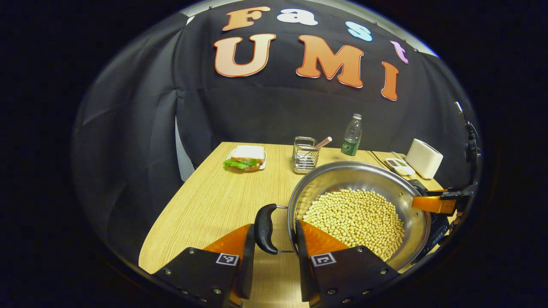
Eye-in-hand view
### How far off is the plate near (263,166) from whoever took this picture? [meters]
0.463

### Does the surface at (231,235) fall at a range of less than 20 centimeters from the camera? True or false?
true

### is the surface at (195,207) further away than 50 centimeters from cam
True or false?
false

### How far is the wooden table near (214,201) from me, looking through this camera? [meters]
0.300

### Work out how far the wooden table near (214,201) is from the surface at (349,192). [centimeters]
31.6

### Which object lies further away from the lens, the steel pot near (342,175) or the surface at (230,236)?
steel pot near (342,175)

